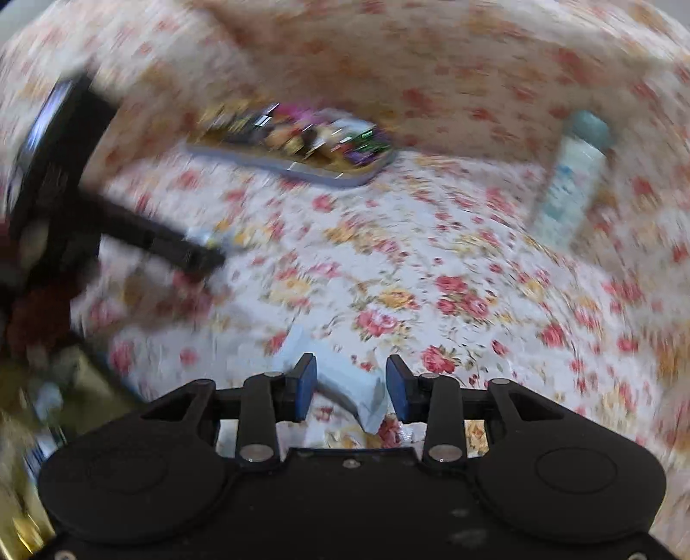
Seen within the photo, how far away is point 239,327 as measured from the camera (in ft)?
0.741

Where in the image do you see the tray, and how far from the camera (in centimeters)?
(302,170), 37.3 centimeters

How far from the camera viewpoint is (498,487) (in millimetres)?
44

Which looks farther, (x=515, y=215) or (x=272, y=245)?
(x=515, y=215)

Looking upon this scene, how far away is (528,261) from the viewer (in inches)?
13.00

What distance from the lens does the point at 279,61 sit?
1.568 ft

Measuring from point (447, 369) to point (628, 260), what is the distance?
28.8 cm

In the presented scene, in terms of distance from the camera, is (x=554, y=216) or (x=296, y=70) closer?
(x=554, y=216)

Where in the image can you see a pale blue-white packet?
(351,383)

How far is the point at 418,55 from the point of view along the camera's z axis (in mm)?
365

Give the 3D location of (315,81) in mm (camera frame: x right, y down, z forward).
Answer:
(-66, -353, 483)

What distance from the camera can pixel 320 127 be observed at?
41.5 cm

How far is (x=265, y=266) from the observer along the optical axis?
0.278 m

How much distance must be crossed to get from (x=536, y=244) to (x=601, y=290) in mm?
105

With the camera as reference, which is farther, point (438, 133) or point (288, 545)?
point (438, 133)

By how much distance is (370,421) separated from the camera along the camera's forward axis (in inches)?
6.98

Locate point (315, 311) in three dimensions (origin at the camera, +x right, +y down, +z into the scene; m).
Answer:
(-0.029, 0.022, 0.248)

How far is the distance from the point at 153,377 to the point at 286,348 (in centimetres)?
9.8

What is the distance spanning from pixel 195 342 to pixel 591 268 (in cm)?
44.6
